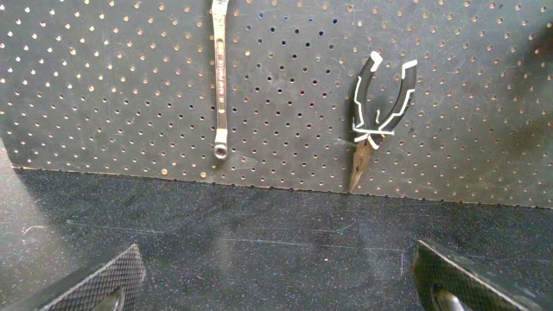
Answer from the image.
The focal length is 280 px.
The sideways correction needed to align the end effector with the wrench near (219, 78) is 7 centimetres left.
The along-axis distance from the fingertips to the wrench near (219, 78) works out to 24 centimetres.
